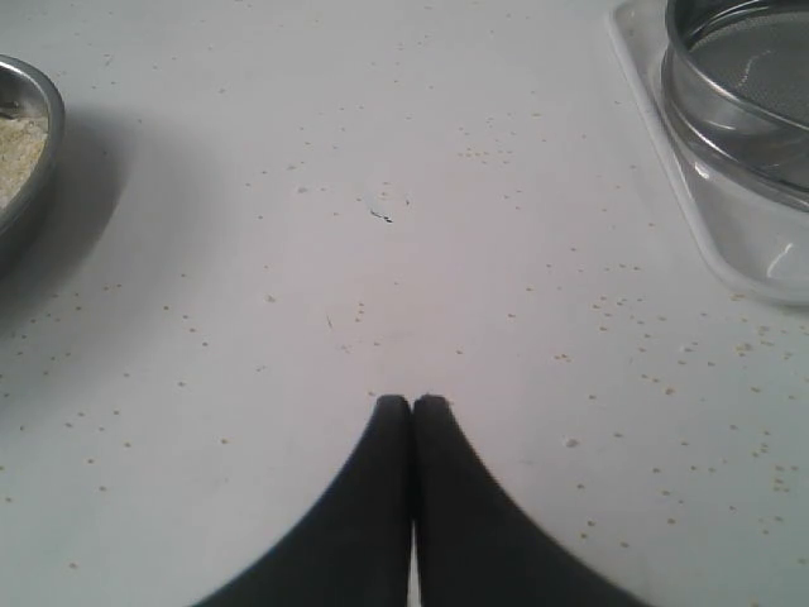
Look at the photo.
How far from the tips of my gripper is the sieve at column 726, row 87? approximately 25.7 centimeters
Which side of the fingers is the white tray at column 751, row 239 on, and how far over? right by 16.3 centimeters
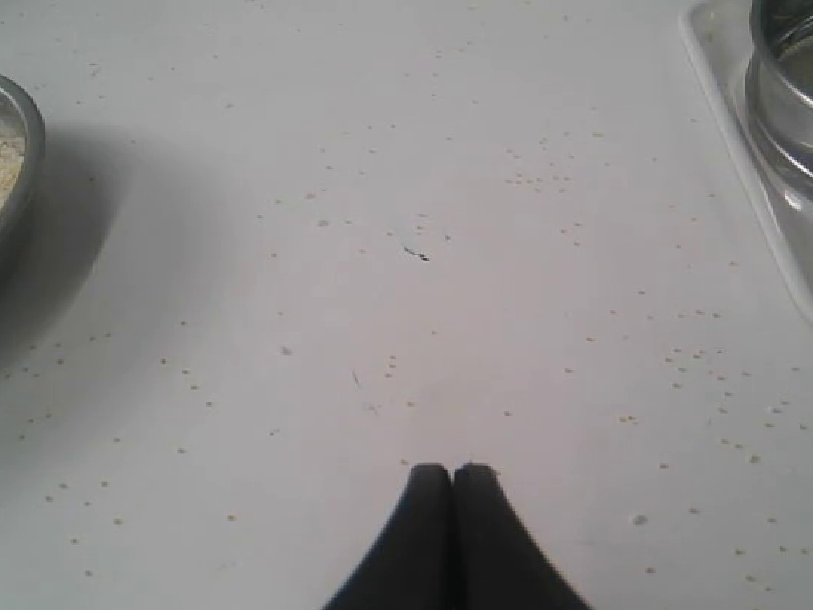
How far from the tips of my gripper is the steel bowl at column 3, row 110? approximately 35.4 centimeters
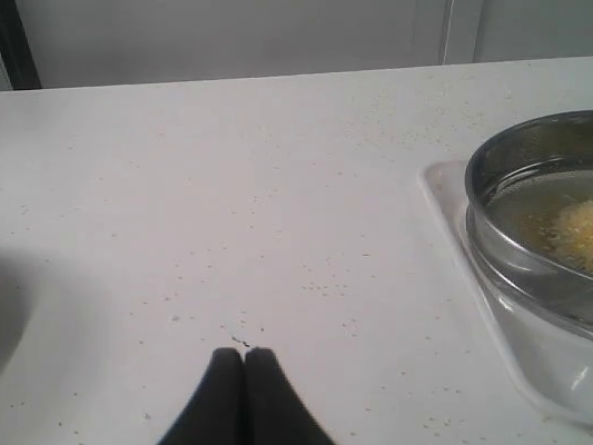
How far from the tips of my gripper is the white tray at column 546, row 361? approximately 26.4 centimeters
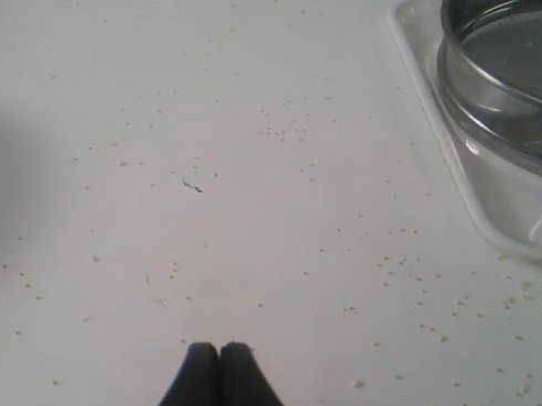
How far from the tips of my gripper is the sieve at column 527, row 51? approximately 37.5 centimeters
